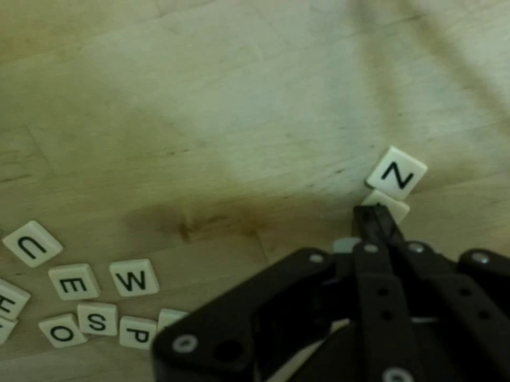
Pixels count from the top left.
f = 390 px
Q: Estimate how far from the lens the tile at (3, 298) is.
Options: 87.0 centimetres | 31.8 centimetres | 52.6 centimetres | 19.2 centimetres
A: 19.2 centimetres
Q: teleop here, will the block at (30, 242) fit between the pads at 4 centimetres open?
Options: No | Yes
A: Yes
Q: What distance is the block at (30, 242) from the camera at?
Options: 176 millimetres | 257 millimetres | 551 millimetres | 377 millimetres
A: 176 millimetres
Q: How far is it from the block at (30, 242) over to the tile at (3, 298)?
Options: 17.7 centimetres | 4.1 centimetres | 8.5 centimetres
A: 4.1 centimetres
